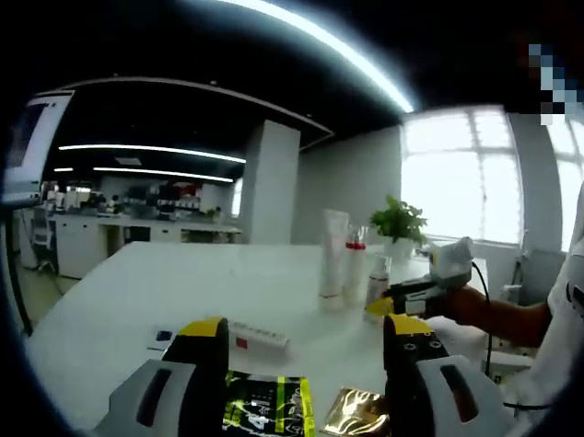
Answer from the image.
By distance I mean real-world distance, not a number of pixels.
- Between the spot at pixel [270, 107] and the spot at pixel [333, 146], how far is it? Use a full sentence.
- From the spot at pixel [333, 146] to the spot at pixel [270, 107] it is 1.40 m.
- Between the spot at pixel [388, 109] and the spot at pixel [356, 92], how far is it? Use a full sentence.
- From the spot at pixel [356, 92] to the spot at pixel [388, 109] it is 0.60 m.
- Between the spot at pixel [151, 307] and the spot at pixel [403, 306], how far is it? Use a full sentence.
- From the spot at pixel [403, 306] to the spot at pixel [151, 307] it is 0.39 m.
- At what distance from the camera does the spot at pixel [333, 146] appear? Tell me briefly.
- The spot at pixel [333, 146] sits 3.36 m from the camera.
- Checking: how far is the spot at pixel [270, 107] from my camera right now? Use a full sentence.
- In this image, the depth of the spot at pixel [270, 107] is roughly 2.55 m.
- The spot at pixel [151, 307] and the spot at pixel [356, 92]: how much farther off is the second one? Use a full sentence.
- The range offset of the spot at pixel [356, 92] beyond the spot at pixel [151, 307] is 1.95 m.
